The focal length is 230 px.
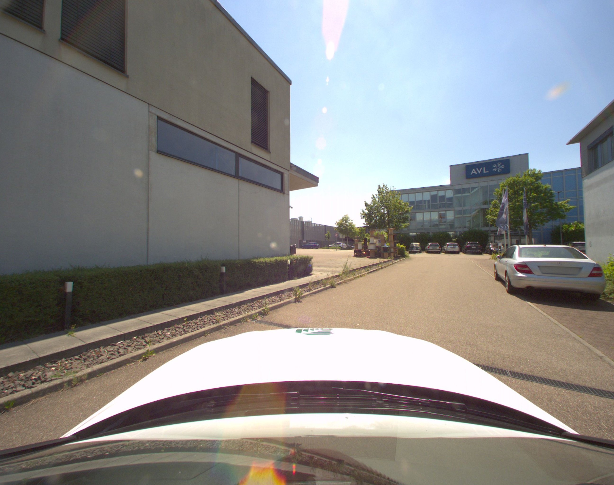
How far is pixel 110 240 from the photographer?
5.07 m

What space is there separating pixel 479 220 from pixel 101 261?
47340 mm

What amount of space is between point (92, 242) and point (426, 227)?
44.1 m

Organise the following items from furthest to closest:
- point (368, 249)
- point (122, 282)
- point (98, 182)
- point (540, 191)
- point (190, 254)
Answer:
point (540, 191)
point (368, 249)
point (190, 254)
point (98, 182)
point (122, 282)

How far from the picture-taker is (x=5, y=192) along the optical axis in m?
3.87

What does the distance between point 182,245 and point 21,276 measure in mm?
3049

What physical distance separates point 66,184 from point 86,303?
2.46m

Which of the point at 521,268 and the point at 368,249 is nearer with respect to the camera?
the point at 521,268

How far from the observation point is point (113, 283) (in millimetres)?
4105

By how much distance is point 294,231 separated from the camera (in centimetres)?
7332

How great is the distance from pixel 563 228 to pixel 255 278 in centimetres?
4170

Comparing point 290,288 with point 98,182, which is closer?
point 98,182

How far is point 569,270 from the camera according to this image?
5.63 meters

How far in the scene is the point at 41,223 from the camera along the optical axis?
165 inches

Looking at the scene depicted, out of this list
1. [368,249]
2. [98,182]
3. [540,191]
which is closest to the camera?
[98,182]

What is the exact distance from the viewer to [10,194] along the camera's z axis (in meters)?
3.91

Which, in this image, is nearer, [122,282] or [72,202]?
[122,282]

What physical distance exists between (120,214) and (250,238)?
158 inches

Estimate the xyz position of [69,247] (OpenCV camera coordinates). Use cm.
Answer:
(-474, 11, 450)

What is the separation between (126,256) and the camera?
209 inches

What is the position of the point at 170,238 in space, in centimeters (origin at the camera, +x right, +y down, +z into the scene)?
(-377, -6, 616)

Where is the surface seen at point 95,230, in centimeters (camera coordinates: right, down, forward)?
(-455, -23, 483)

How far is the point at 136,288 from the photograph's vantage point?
4.44 metres
